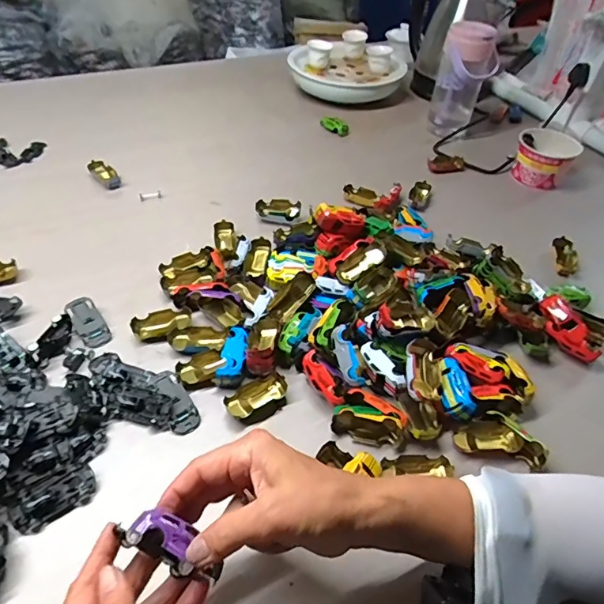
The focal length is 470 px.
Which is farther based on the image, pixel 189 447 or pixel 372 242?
pixel 372 242

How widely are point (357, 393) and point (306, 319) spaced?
106 mm

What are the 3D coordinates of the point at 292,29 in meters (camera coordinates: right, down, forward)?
(-0.045, -1.241, 2.143)

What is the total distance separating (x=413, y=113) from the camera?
910 millimetres

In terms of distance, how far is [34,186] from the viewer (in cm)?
72.0

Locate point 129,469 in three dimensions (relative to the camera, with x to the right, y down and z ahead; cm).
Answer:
(-15.5, 15.0, 42.2)

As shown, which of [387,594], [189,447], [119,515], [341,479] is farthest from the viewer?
[189,447]

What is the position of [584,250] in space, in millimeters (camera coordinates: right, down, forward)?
(402, -74, 669)

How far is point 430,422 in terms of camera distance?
45.3cm

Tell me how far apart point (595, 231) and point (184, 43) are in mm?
2029

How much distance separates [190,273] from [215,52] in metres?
2.018

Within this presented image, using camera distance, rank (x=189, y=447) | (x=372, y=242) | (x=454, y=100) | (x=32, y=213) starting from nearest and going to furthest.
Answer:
(x=189, y=447), (x=372, y=242), (x=32, y=213), (x=454, y=100)

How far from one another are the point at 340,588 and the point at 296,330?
0.239 meters

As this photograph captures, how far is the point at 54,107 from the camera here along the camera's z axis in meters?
0.896

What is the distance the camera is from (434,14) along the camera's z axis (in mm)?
980

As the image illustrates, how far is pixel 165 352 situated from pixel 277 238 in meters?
0.225

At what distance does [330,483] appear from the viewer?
29.3 cm

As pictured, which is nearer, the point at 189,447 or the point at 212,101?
the point at 189,447

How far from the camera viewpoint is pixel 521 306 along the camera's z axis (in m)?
0.541

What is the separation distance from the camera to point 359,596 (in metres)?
0.355

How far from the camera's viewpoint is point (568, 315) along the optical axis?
1.673 ft

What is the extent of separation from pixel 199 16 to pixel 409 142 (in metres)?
1.823

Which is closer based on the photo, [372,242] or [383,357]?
[383,357]
